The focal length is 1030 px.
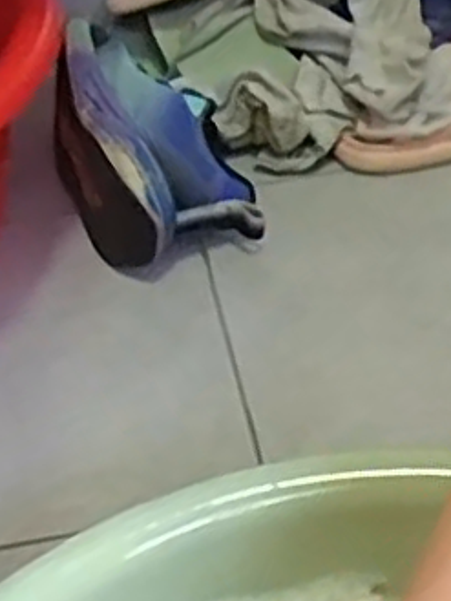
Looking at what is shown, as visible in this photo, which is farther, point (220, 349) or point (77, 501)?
point (220, 349)

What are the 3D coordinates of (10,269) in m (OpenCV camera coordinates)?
(-0.155, -0.022, 0.745)

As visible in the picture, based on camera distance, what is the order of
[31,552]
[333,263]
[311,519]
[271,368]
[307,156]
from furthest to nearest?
[307,156] > [333,263] > [271,368] > [31,552] > [311,519]

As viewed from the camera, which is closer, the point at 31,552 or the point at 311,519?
the point at 311,519

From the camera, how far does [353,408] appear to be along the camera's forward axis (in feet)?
1.918

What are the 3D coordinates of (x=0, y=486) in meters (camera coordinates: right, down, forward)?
(-0.123, 0.102, 0.574)

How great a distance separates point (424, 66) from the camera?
2.643ft

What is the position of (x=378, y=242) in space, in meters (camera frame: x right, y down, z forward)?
(0.106, -0.040, 0.711)

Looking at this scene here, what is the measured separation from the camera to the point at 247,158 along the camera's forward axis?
0.809 m

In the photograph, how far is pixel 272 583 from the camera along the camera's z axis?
38.5 centimetres

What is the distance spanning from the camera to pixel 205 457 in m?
0.578

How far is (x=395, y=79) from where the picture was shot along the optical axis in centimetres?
79.8

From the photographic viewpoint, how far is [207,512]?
1.235 ft

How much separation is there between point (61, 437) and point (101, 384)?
0.153ft

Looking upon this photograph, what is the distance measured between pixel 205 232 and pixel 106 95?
5.08 inches

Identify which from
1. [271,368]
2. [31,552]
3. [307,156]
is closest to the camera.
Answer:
[31,552]

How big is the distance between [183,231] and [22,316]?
0.121 metres

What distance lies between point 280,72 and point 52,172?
0.683ft

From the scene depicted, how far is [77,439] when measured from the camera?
0.602 m

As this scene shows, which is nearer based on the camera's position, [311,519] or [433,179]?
[311,519]

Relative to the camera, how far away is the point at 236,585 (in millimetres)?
379

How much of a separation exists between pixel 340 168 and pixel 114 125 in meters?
0.177

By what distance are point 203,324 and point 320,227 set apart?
13.0 centimetres
